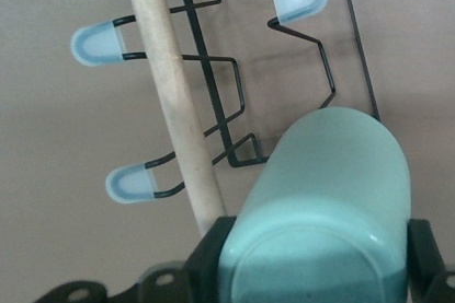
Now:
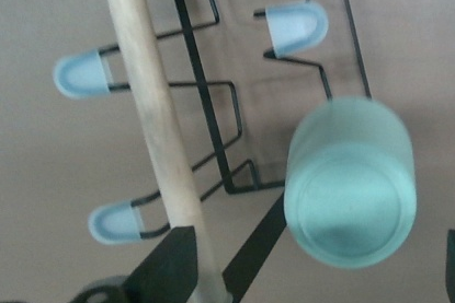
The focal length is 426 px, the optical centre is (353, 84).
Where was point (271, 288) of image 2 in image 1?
hidden
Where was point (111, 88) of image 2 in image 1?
[124, 56]
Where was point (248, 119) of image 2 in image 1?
[250, 94]
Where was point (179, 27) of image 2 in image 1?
[182, 5]
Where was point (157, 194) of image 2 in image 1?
[170, 158]
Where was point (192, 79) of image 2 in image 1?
[195, 53]
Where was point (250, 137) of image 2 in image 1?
[252, 111]
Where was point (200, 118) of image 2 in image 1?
[203, 95]
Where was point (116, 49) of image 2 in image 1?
[131, 20]
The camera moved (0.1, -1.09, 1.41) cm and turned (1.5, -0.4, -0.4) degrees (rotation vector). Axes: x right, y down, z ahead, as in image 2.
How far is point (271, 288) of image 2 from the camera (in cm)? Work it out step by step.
Same point in image 1: hidden, so can't triangulate
Estimated depth ≈ 36.3 cm
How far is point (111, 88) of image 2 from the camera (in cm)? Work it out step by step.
Same point in image 1: (124, 56)
Lens distortion: small
Corrected for the turn = (124, 56) rotated by (-1.5, 0.4, 0.4) degrees = (128, 66)
Shift in y = 66 − 88 = -22 px
Pixels from centre = 66 − 84 = -18 px
Depth = (focal length × move down − pixels from centre × move ahead) ÷ shift = (426 × (-1.09) − (-18) × 1.41) ÷ (-22) = (-464.34 − (-25.38)) ÷ (-22) = -438.96 ÷ (-22) = 20.0 cm
